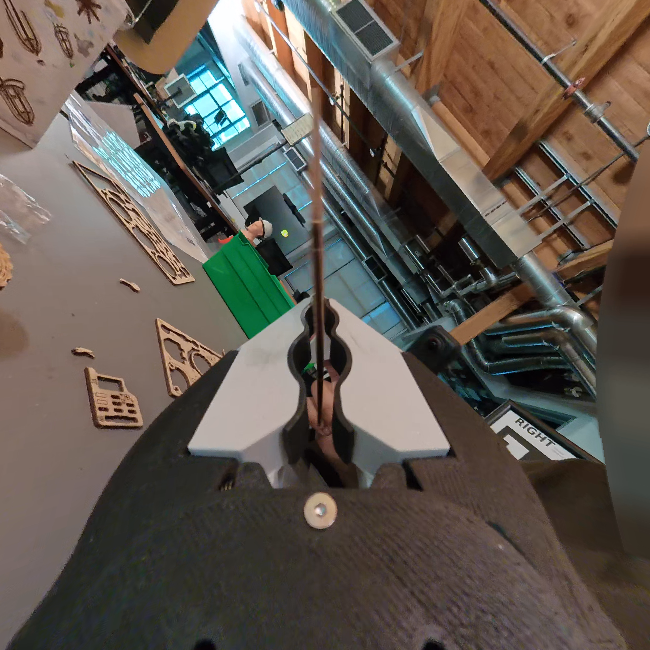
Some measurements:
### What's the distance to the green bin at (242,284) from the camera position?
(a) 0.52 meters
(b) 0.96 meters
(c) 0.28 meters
a

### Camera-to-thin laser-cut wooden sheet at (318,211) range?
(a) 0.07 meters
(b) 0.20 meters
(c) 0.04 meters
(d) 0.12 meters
a

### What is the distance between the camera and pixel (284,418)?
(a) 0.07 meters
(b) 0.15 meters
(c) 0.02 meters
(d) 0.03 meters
a

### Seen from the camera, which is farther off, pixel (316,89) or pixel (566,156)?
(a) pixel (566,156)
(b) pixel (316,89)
b

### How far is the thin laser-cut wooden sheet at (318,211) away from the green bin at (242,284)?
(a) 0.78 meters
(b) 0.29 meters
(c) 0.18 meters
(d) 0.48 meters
d

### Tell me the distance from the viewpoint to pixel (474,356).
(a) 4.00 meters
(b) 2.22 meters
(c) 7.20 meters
a

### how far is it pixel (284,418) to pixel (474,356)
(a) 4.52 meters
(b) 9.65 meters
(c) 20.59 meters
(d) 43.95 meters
a

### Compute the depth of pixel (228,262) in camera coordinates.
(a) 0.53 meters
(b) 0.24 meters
a

